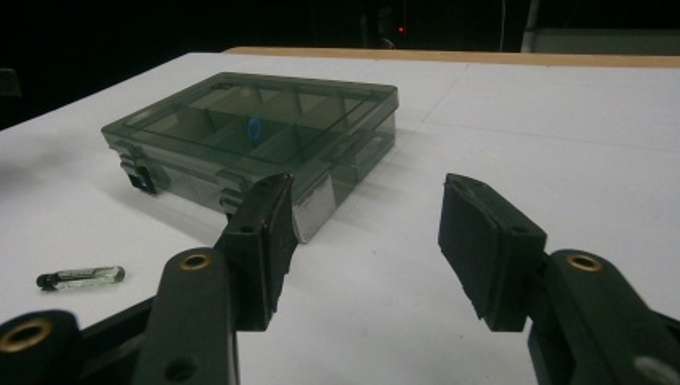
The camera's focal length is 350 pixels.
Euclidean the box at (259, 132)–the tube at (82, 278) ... 14.6 cm
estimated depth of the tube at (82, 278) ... 20.3 cm
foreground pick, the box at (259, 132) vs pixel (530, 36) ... The box at (259, 132)
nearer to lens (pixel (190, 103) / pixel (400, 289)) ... Pixel (400, 289)
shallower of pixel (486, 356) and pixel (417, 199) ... Pixel (486, 356)
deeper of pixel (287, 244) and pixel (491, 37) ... Pixel (491, 37)
